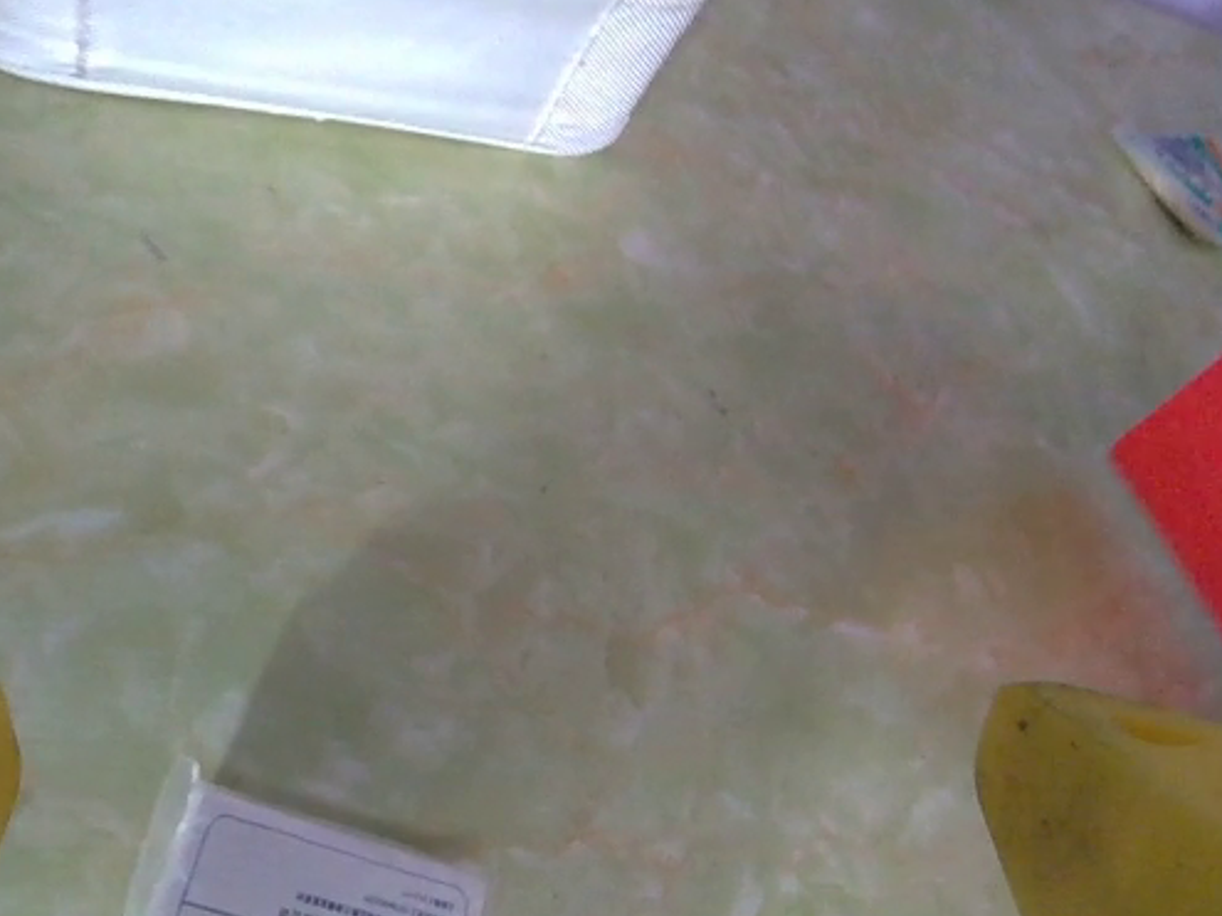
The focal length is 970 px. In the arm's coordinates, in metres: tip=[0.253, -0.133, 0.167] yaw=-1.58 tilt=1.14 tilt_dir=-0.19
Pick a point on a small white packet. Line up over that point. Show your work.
Small white packet: at (240, 882)
Spot straight below the gripper: (257, 850)
Gap right in the image ≈ -0.003 m
Gap up in the image ≈ -0.006 m
Image right, in the arm's axes = (cos(yaw), sin(yaw)) = (cos(-1.58), sin(-1.58)) = (-0.009, -1.000)
Image up, in the arm's axes = (-sin(yaw), cos(yaw)) = (1.000, -0.009)
Move = gap right * image right + gap up * image up = -0.003 * (-0.009, -1.000) + (-0.006) * (1.000, -0.009) = (-0.006, 0.003) m
New position = tip + move = (0.253, -0.133) + (-0.006, 0.003) = (0.247, -0.130) m
Distance to move = sqrt((-0.006)^2 + 0.003^2) = 0.007 m
Lined up before the move (within 0.02 m)? 0.007 < 0.02, so yes
